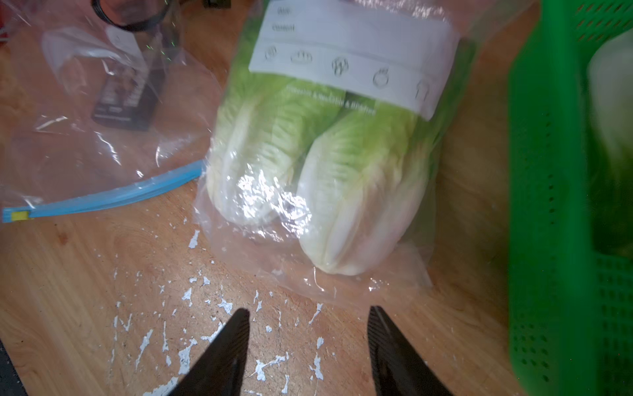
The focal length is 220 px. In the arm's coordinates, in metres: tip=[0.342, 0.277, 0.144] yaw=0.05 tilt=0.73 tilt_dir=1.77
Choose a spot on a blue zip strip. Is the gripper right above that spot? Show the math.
Blue zip strip: pixel (124, 195)
Going straight down, the gripper lands at: (328, 282)
Error right in the image ≈ -0.205 m
Error up in the image ≈ 0.077 m
Image right, in the arm's axes = (cos(yaw), sin(yaw)) = (cos(0.05), sin(0.05)) = (0.999, 0.050)
Image up, in the arm's axes = (-sin(yaw), cos(yaw)) = (-0.050, 0.999)
Move = error right × image right + error up × image up = -0.205 × (0.999, 0.050) + 0.077 × (-0.050, 0.999) = (-0.209, 0.067) m
Target = tip + move = (0.342, 0.277) + (-0.209, 0.067) = (0.133, 0.344) m
Length of the move = √((-0.209)² + 0.067²) = 0.219 m
Lined up (within 0.02 m)? 0.219 ≥ 0.02, so no
